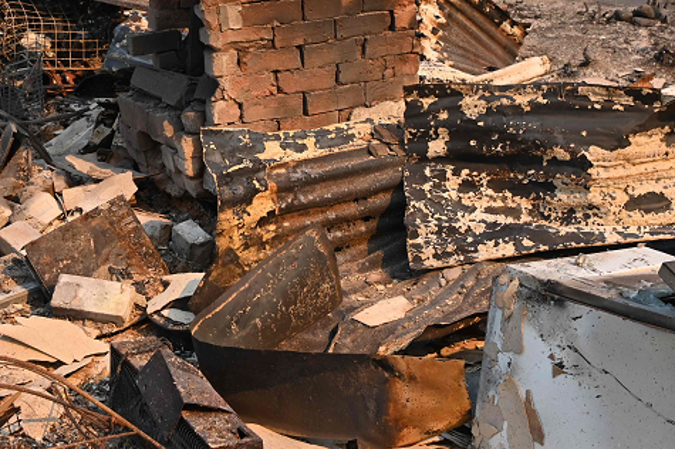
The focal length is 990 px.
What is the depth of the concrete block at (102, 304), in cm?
404.3
